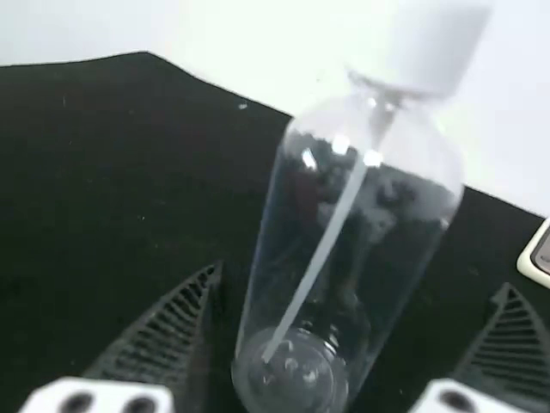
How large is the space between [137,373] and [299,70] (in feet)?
1.079

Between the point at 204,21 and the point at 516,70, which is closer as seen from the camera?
the point at 516,70

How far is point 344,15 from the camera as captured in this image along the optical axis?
330 mm

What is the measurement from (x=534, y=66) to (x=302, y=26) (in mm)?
184

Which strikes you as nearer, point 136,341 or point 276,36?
point 136,341

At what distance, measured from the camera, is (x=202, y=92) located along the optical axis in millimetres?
347

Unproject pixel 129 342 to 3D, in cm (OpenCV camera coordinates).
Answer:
(-3.2, 3.2, 9.0)

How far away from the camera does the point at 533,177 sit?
288 mm

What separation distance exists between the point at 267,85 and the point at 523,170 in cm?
23.2

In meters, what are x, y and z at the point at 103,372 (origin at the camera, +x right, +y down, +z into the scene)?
(-0.035, 0.036, 0.082)

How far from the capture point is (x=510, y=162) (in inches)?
11.46

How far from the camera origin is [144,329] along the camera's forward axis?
9.4cm

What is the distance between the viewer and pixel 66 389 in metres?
0.073

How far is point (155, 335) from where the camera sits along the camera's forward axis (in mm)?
92

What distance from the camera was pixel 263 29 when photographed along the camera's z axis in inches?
14.54

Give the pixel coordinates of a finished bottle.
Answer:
[343, 250]

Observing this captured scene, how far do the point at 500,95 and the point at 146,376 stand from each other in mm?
300

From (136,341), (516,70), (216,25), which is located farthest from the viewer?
(216,25)
